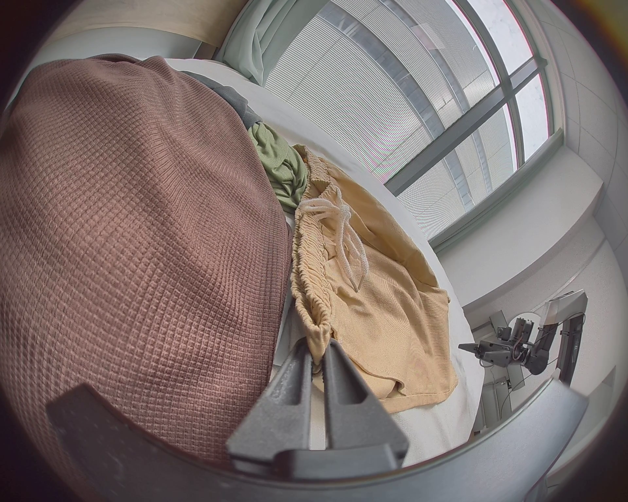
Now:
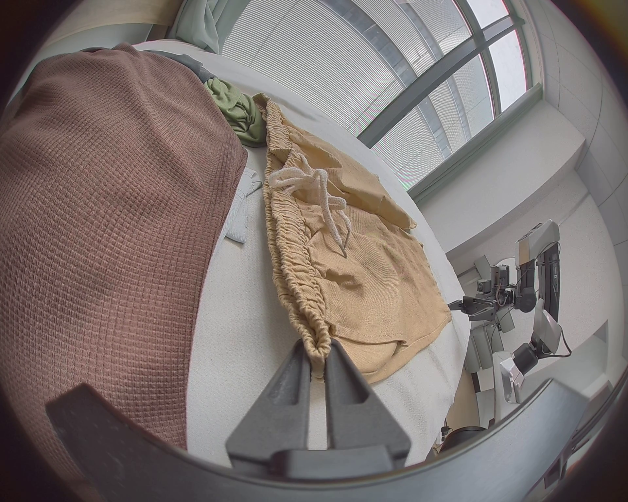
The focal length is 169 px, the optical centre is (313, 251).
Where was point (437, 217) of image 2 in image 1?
[456, 269]
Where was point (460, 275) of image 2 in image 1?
[474, 329]
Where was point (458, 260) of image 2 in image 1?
[474, 314]
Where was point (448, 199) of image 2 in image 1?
[468, 251]
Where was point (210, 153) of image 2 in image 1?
[254, 248]
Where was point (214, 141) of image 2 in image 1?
[258, 222]
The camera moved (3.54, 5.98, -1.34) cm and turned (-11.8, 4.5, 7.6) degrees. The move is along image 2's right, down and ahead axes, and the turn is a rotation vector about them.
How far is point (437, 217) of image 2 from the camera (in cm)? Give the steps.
Same point in image 1: (456, 269)
Lens distortion: too large to triangulate
Depth by eye ~ 167.4 cm
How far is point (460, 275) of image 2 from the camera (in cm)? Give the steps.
Same point in image 1: (474, 329)
Lens distortion: too large to triangulate
Depth by eye ~ 180.2 cm
